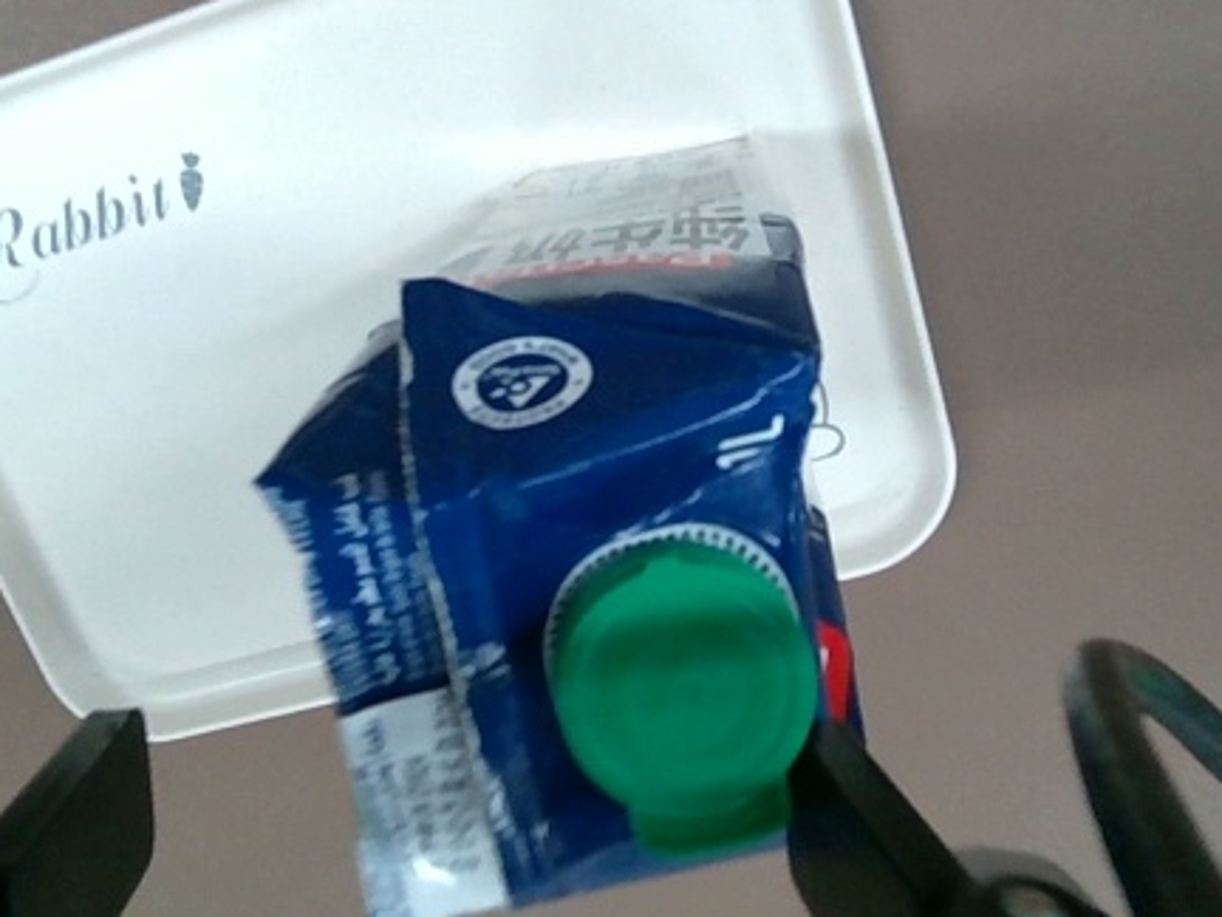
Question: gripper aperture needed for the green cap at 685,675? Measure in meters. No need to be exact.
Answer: 0.03

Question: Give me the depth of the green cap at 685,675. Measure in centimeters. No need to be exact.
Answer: 12

